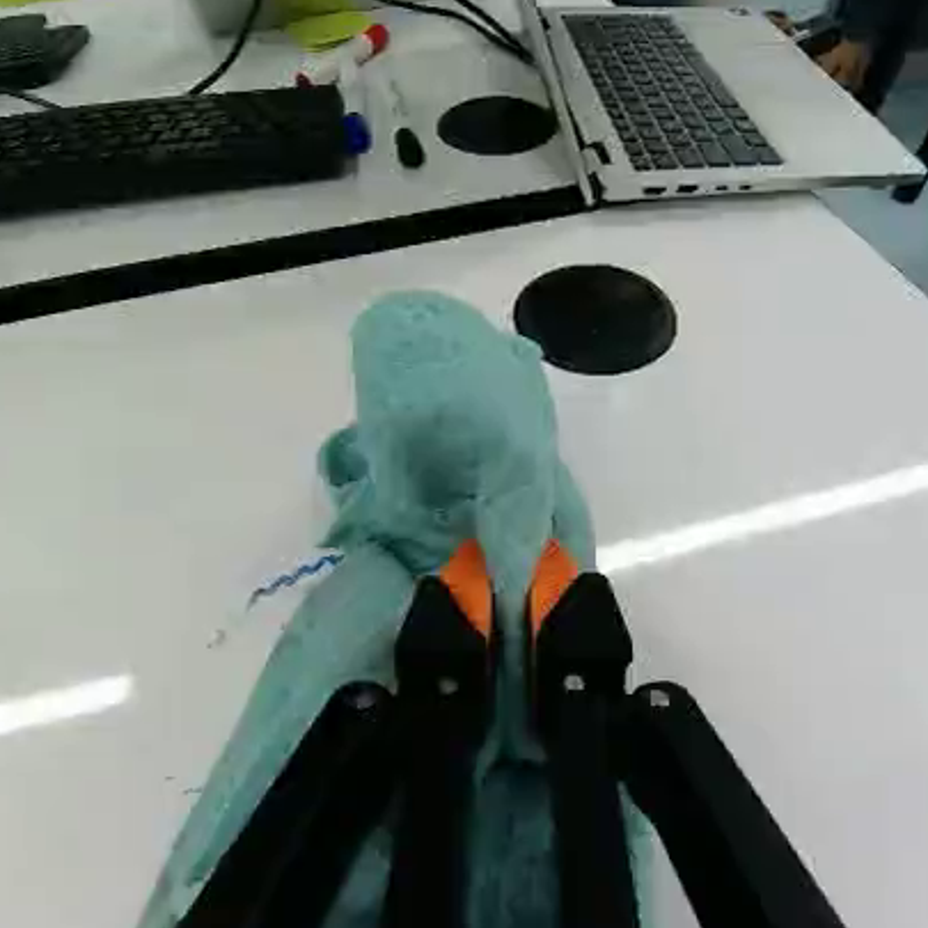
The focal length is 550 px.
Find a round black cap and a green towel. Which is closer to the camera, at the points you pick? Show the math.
Round black cap: at (596, 317), depth ~ 30.2 cm
Green towel: at (452, 413), depth ~ 15.3 cm
Depths: 15.3 < 30.2
Answer: green towel
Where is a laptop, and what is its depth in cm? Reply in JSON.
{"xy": [679, 99], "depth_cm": 40.9}
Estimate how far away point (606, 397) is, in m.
0.270
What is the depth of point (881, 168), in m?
0.359
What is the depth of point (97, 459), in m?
0.251
